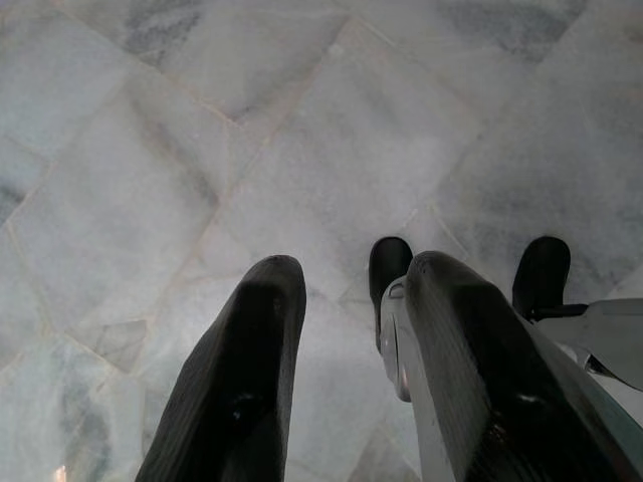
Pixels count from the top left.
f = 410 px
Give the depth of the pale marble floor seen at <201, 152> relative to the camera. Round it. 68 cm
Along the viewing direction, how far away is point <296, 221>? Round it. 68 cm
Would you say point <196, 62> sits under 40 cm away from the camera? Reply YES or NO. NO
